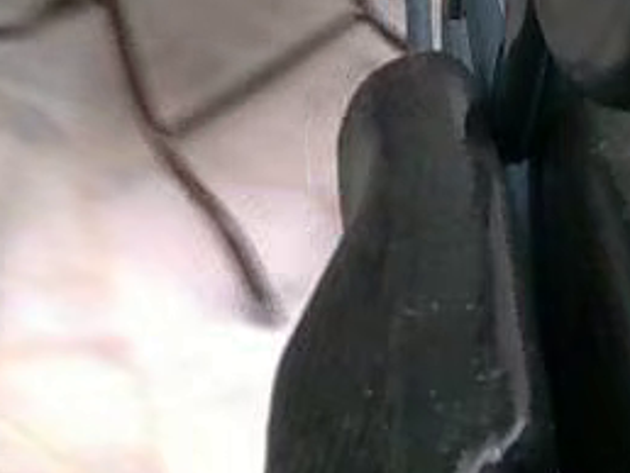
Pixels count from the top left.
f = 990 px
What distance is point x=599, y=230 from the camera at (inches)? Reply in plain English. The depth is 2.6 inches.
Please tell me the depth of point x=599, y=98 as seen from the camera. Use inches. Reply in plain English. 2.4 inches from the camera.
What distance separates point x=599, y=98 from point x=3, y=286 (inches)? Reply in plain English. My estimate is 40.9 inches.
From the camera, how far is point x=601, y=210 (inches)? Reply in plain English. About 2.6 inches from the camera.
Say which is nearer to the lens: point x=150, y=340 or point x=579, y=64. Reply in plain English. The closer one is point x=579, y=64.
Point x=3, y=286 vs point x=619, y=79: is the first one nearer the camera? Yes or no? No.
